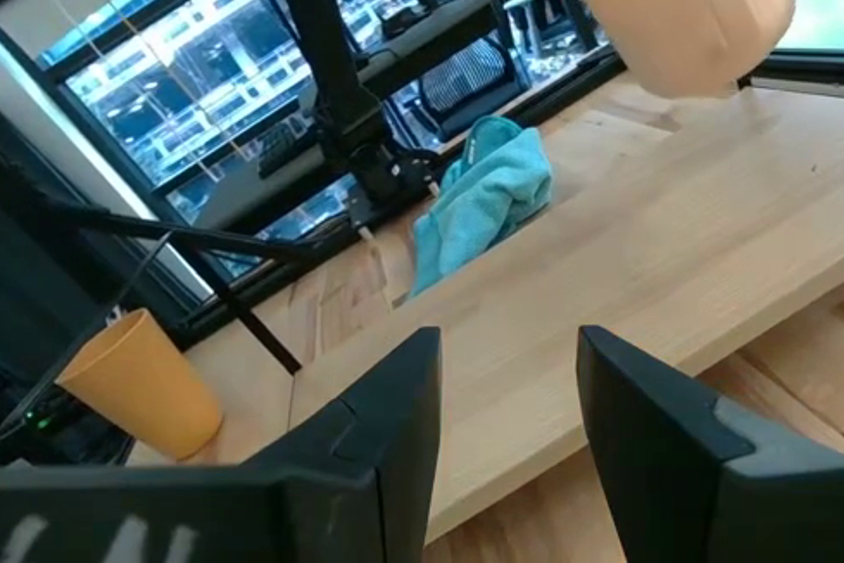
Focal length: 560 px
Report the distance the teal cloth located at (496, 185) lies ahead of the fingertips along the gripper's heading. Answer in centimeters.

38.8 cm

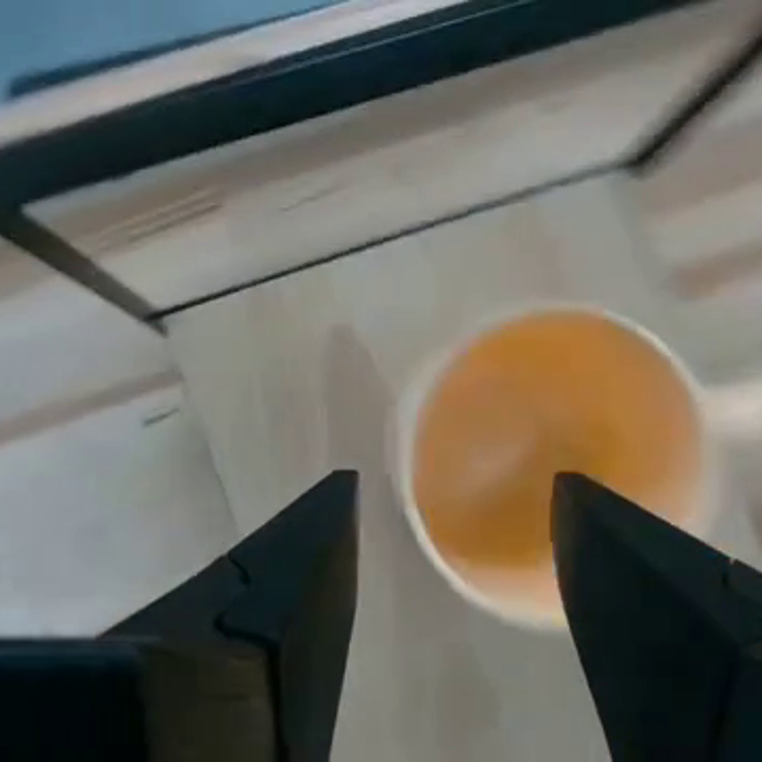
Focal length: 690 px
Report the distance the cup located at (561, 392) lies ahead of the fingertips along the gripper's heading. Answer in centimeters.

9.9 cm

